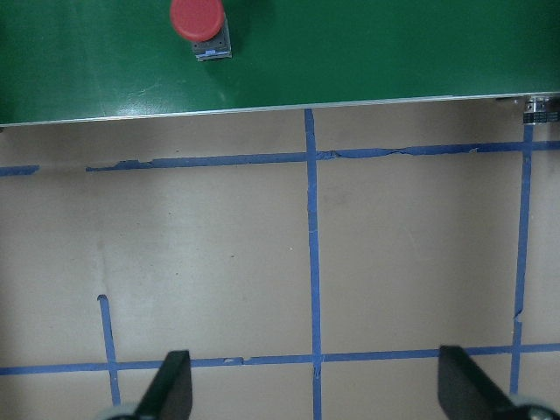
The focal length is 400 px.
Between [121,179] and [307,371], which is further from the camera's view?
[307,371]

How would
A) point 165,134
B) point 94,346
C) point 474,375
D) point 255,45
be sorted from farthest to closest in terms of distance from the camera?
point 94,346
point 165,134
point 255,45
point 474,375

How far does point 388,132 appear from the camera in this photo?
1.442 ft

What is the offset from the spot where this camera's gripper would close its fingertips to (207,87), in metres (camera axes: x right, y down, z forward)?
(-0.080, -0.167, 0.204)

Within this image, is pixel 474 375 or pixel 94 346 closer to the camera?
pixel 474 375

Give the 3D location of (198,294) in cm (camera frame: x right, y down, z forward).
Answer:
(-10.1, 10.1, 46.9)

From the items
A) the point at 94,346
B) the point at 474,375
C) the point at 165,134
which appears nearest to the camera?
the point at 474,375

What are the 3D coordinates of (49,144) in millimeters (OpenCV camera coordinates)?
(-258, -69, 441)

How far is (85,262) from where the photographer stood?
18.21 inches

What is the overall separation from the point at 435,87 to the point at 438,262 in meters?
0.203

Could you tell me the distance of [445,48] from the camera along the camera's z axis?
357mm

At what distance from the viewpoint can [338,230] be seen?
457mm

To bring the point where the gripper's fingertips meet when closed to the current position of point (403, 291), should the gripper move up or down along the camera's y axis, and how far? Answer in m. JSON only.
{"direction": "down", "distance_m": 0.038}

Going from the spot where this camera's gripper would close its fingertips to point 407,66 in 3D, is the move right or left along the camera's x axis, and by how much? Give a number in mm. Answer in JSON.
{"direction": "right", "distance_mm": 98}

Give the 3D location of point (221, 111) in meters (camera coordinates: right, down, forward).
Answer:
(-0.058, -0.087, 0.367)

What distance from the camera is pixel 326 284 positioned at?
0.467 metres

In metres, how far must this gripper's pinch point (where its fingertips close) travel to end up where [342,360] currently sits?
0.350

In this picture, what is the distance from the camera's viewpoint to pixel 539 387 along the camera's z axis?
0.487m

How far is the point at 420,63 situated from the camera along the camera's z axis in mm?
359

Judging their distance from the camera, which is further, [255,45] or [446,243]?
[446,243]

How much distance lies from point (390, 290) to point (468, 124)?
0.669 ft

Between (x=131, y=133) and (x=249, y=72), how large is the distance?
6.35 inches

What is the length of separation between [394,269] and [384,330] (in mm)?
75

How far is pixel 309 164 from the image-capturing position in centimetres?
44.5

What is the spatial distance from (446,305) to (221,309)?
0.262 meters

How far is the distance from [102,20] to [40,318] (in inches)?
13.49

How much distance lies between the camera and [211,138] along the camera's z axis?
17.34 inches
